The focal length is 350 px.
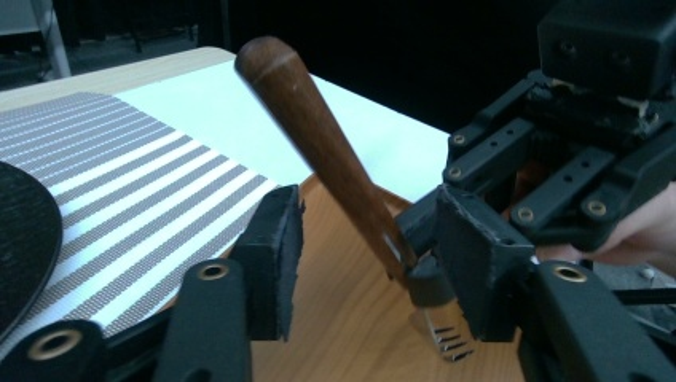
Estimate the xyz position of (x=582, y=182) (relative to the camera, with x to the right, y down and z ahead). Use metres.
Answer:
(0.089, -0.003, 0.123)

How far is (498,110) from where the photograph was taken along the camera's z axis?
16.5 cm

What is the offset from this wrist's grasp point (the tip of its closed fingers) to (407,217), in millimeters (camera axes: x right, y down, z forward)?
(18, 4, 29)

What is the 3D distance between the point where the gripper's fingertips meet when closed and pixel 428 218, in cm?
3.8

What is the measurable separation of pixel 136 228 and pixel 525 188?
0.834 ft

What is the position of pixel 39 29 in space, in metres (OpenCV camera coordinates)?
(-1.056, -0.573, 1.218)

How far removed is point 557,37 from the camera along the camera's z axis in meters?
0.139

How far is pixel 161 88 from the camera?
0.406 meters

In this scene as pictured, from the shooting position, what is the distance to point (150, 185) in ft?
0.933

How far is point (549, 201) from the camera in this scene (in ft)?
0.398

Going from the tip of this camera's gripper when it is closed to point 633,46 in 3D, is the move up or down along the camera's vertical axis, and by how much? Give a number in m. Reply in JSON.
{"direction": "up", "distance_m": 0.057}

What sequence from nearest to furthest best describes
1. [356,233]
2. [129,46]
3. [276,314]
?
[276,314] → [356,233] → [129,46]

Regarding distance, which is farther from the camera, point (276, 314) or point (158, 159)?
point (158, 159)

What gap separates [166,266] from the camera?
9.09 inches

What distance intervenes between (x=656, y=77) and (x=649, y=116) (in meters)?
0.017

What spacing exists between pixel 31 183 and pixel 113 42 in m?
2.204

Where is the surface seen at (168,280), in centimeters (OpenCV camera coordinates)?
(-11.0, 5.9, 22.4)

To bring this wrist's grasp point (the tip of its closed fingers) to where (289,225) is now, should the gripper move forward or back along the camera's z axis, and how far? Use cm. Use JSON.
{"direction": "back", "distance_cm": 2.6}

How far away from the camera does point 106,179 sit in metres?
0.278

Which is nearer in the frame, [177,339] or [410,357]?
[177,339]

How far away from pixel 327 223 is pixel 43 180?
0.730 feet

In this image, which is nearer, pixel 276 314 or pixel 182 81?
pixel 276 314

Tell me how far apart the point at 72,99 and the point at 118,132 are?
0.078 m

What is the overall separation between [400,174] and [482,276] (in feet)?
1.025

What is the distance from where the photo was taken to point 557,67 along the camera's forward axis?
0.491 ft

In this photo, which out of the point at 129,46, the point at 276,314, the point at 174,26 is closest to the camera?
the point at 276,314

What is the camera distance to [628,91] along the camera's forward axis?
132 mm
